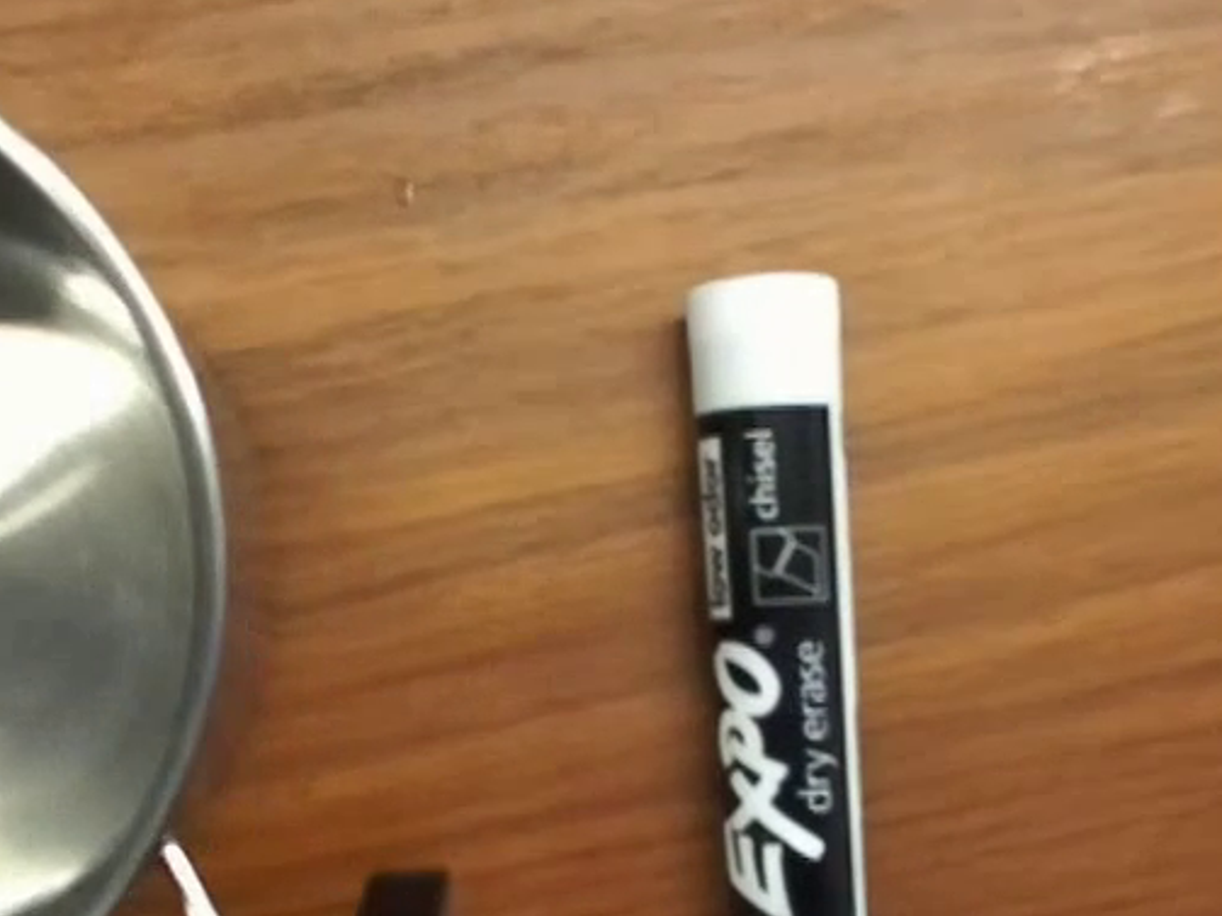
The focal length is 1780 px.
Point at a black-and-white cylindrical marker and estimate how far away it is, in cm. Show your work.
Pixel: (768, 312)
Edge pixels: (723, 780), (859, 773)
Size in the image = sqrt((859 - 723)^2 + (780 - 773)^2) = 136 px
Real size: about 1.7 cm
Depth = focal length * real size / size in the image = 1780 * 1.7 / 136 = 22.2 cm
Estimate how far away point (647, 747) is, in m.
0.238
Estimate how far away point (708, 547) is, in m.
0.230
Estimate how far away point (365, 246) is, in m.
0.233
